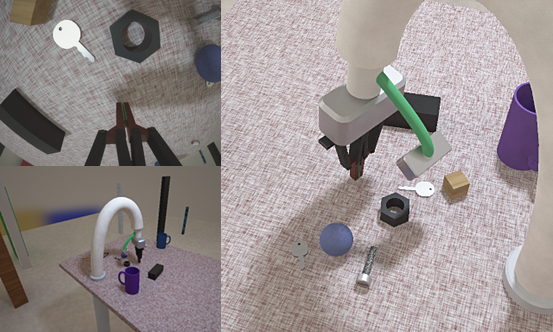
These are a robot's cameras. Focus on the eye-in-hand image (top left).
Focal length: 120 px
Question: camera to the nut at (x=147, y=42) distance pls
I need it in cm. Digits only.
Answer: 9.0

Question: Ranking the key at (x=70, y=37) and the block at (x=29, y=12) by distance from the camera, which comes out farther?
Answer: key

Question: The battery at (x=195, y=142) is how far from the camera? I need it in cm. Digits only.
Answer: 21.3

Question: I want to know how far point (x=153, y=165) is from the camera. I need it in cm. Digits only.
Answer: 28.9

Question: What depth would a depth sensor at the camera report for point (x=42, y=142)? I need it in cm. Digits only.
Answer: 12.8

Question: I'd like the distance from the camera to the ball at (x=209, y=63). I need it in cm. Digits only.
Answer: 8.0

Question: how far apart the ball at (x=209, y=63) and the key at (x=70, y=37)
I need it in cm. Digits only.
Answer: 13.5

